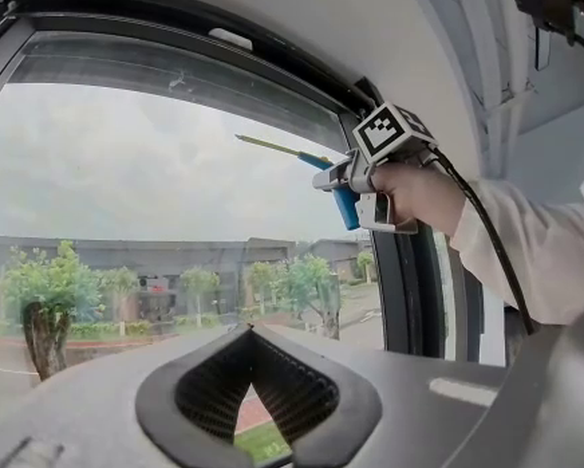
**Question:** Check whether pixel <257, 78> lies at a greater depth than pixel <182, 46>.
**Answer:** yes

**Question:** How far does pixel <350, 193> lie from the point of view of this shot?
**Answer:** Approximately 32.7 centimeters.

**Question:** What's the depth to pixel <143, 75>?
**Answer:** Around 22.9 centimeters.

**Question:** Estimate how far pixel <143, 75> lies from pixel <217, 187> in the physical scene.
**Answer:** Best guess: 24.4 centimeters.

